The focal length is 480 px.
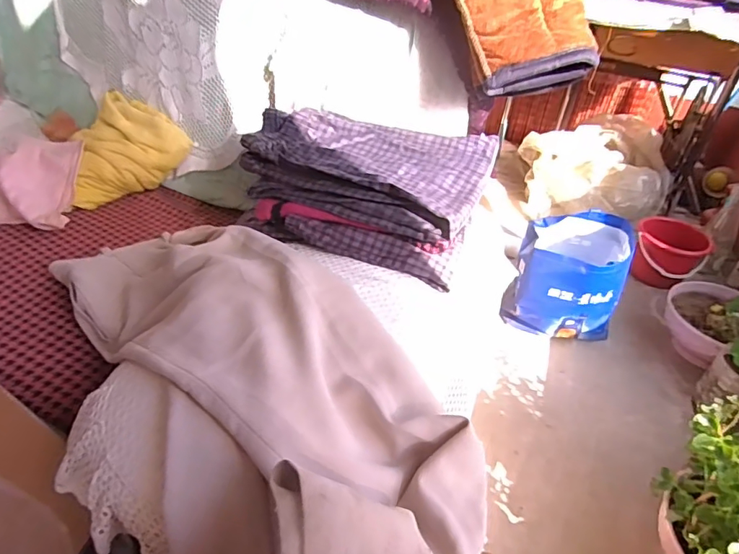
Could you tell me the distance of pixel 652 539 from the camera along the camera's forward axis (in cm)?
91.0

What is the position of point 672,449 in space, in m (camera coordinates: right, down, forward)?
(0.705, 0.402, 1.123)

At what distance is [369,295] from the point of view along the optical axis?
0.542 meters

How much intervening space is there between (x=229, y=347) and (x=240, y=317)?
0.137 feet

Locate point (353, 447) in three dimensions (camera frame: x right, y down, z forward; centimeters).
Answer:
(-1.3, 13.5, 38.2)

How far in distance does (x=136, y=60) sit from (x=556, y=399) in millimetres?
1184

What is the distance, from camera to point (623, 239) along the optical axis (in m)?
1.351

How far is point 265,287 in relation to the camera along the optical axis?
0.511 m

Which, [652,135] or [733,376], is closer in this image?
[733,376]

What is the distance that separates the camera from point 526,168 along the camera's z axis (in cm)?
221.3

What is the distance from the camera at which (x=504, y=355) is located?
132.7 centimetres

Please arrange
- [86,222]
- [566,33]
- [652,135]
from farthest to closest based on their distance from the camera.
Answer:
1. [652,135]
2. [86,222]
3. [566,33]

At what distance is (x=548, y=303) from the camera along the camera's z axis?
1.283 meters

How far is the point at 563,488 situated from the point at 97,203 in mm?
1064

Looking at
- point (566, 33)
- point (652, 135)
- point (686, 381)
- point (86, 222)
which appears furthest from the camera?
point (652, 135)

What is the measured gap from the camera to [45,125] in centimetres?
104.3

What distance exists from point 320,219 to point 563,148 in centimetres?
176.6

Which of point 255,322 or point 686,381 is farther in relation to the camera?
point 686,381

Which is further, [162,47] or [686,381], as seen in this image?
[686,381]

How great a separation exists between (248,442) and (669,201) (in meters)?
2.167

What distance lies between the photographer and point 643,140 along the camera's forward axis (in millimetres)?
2033

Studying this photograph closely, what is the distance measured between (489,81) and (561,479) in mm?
807

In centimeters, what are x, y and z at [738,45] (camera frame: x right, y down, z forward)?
(118.2, -74.1, 155.0)
